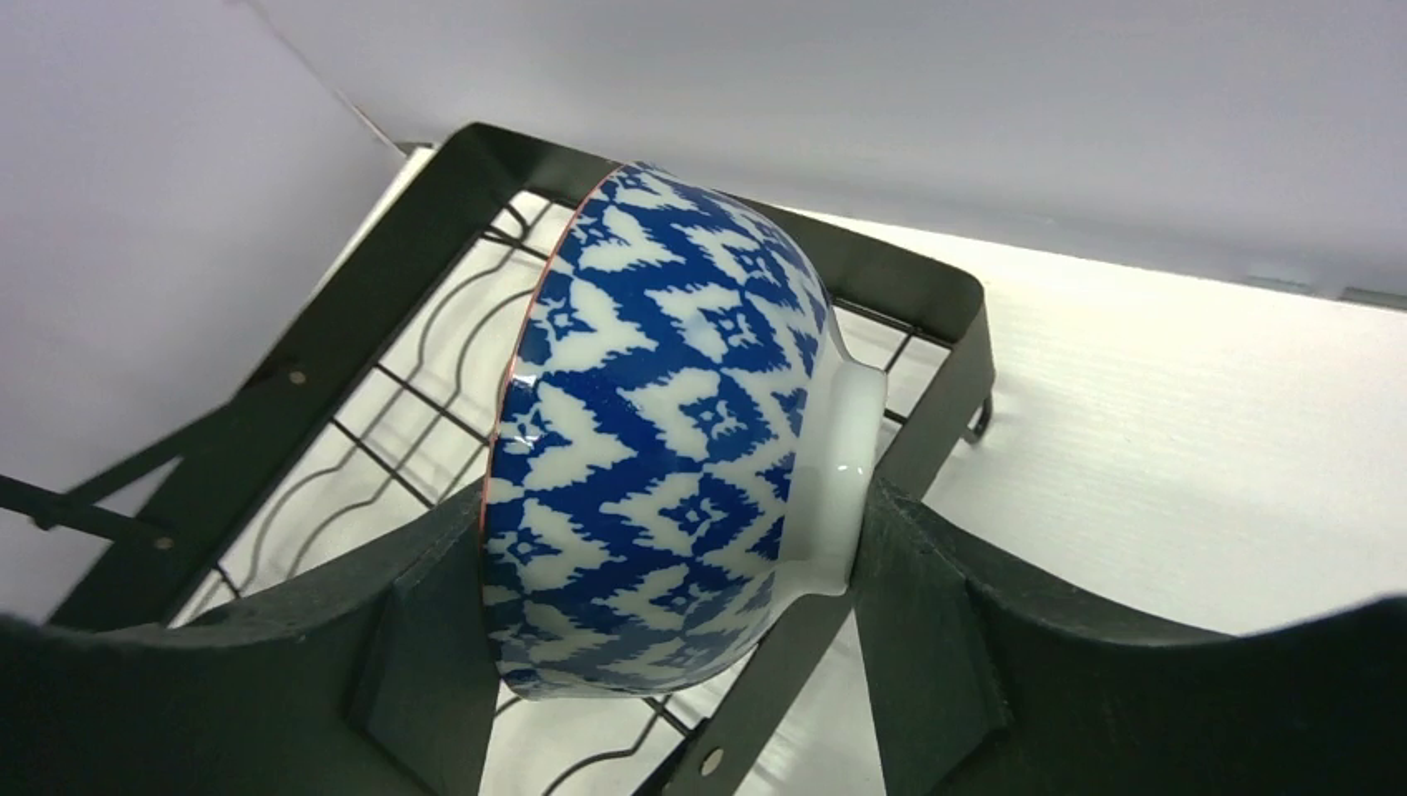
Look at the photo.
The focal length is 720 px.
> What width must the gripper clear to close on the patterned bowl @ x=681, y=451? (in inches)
2.5 in
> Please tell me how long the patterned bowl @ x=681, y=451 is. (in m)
0.092 m
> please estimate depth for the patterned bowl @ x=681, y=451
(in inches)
4.3 in
